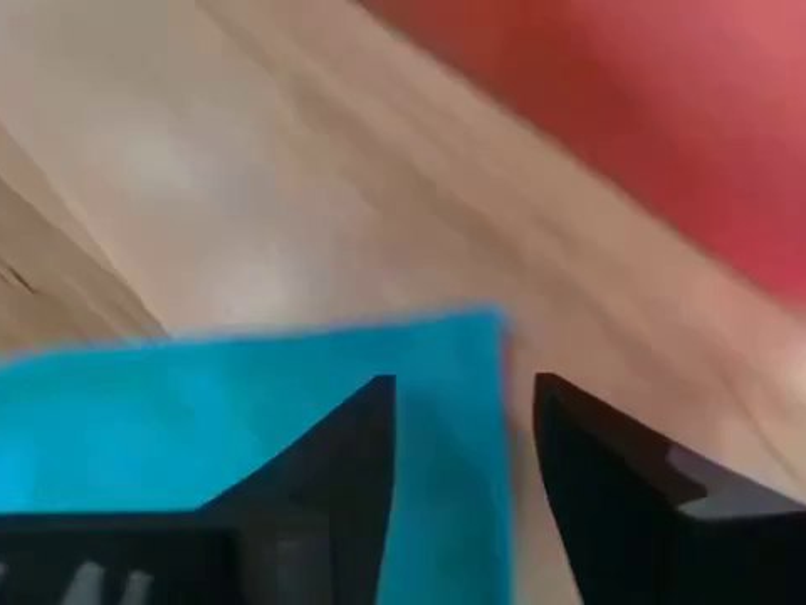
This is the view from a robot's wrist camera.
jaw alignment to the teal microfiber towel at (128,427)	left 8 cm, down 2 cm
